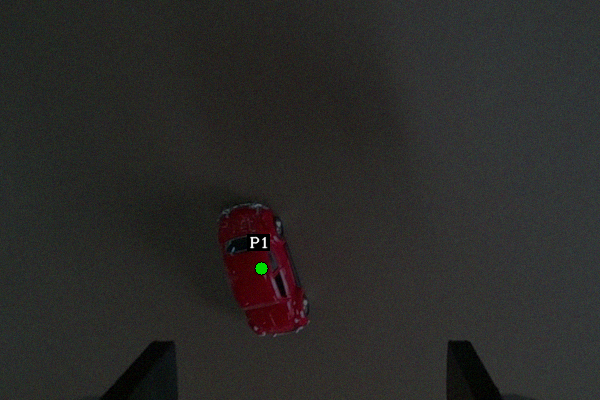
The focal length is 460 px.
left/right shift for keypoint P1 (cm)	left by 4.7
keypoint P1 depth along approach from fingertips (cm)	16.1
